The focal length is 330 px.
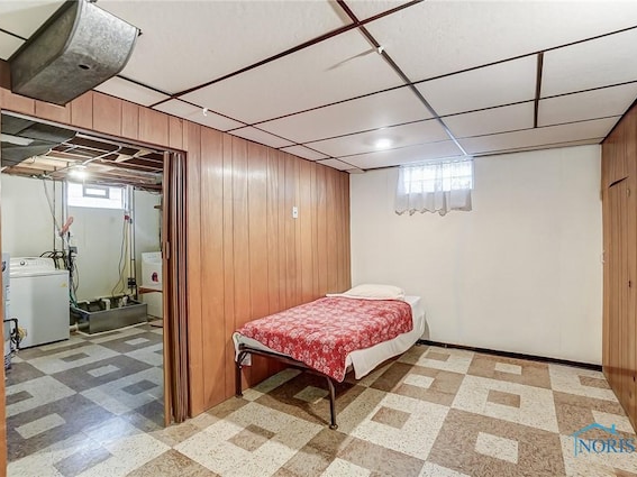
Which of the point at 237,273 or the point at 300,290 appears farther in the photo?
the point at 300,290

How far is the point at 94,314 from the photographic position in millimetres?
5229

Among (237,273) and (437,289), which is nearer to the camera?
(237,273)

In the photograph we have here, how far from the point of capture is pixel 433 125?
9.29ft

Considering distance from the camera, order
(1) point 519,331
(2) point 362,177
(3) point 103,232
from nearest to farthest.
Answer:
(1) point 519,331 < (2) point 362,177 < (3) point 103,232

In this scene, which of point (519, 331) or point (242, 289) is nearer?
point (242, 289)

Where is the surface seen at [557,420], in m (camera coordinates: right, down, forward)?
(1.87, 1.42, 2.51)

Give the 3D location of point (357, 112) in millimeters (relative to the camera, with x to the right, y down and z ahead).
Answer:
(306, -967, 2541)

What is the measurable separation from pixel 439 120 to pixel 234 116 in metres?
1.68

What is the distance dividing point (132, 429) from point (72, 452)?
1.20ft

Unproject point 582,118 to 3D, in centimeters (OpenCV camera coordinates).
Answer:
(217, -99, 263)

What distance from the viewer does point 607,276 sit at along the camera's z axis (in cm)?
318

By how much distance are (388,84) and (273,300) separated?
245 centimetres

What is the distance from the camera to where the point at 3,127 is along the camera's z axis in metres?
2.47

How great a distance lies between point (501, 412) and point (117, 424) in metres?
3.07

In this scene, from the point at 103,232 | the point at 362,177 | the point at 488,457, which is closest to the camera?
the point at 488,457

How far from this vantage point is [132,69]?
191 cm

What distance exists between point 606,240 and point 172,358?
424 cm

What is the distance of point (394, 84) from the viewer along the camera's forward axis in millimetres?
2069

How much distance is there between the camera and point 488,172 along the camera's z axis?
13.1 feet

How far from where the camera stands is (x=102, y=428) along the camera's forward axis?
8.64 feet

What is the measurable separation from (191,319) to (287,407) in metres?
1.11

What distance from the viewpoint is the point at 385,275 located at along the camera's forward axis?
4.76m
